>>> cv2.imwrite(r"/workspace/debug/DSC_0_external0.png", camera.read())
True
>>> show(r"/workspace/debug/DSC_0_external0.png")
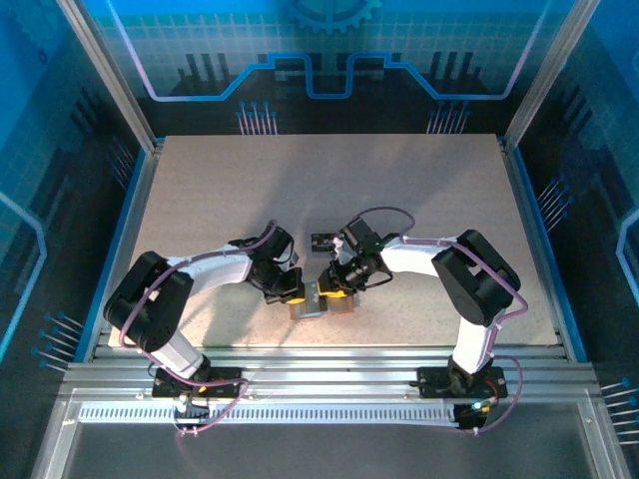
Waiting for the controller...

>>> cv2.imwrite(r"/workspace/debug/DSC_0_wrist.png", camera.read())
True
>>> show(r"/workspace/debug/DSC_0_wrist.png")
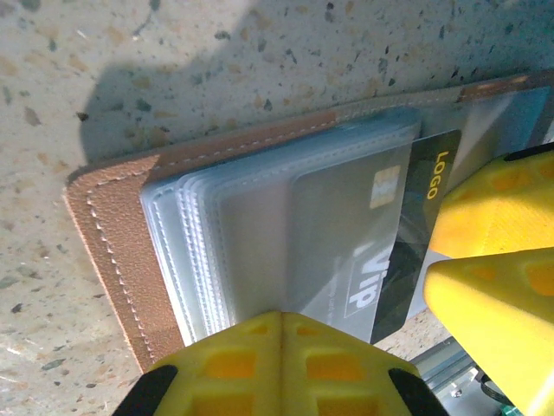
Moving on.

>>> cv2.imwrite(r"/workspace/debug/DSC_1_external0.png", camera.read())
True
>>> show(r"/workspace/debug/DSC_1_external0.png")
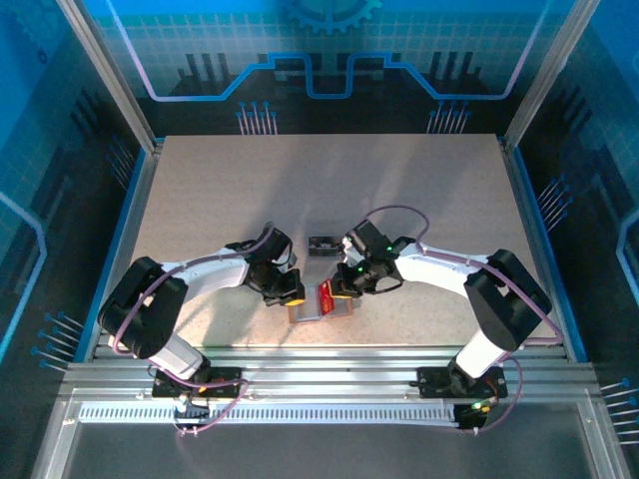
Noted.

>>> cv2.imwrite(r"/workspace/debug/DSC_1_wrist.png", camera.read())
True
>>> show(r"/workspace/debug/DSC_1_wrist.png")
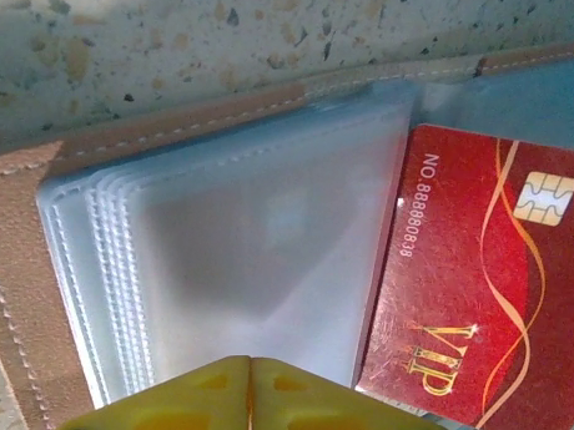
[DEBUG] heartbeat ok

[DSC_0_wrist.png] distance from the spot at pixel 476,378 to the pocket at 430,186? 0.373 meters
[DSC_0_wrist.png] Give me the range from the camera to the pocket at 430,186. 0.098 meters
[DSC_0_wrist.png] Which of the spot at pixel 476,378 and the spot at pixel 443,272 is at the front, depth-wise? the spot at pixel 443,272
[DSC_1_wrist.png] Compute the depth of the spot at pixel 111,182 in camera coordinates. 0.067 meters
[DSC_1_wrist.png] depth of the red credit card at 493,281 0.110 meters
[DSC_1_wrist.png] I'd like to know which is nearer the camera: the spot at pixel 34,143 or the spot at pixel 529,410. the spot at pixel 34,143
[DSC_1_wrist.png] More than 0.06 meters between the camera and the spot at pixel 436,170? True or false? true
